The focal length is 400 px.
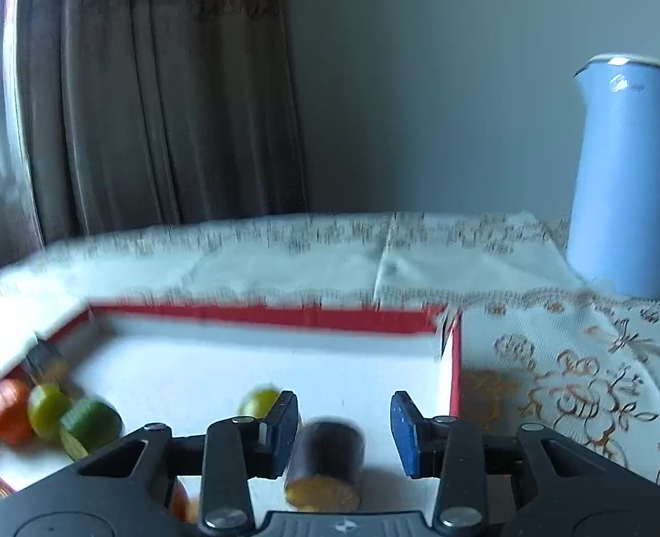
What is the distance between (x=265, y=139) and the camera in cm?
121.6

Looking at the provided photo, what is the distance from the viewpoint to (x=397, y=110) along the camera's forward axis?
1066 millimetres

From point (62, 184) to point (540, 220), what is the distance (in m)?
0.903

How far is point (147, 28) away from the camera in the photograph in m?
0.766

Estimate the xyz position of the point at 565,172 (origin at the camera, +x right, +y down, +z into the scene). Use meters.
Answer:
(0.595, -0.259, 0.876)

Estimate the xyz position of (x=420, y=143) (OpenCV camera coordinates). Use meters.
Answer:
(0.250, -0.354, 1.065)

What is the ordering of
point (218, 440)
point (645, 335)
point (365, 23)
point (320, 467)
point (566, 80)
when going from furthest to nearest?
point (365, 23)
point (566, 80)
point (645, 335)
point (320, 467)
point (218, 440)

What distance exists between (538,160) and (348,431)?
98.8cm

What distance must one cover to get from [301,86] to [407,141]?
0.400 meters

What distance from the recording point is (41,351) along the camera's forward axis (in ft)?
0.785

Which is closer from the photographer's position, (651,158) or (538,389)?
(538,389)

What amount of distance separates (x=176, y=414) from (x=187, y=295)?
0.186 metres

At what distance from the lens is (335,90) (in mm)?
1143

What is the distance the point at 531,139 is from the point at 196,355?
95.6cm

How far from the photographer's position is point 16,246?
0.722 m

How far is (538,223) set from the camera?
1.596 ft

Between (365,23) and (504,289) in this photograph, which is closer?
(504,289)

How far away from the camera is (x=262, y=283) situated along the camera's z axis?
397 mm

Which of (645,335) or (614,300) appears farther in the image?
(614,300)

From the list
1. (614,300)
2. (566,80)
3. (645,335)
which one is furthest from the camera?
(566,80)

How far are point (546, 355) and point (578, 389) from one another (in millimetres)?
43

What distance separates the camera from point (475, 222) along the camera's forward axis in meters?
0.521

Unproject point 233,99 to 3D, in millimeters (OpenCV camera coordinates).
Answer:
(-290, -508, 1101)
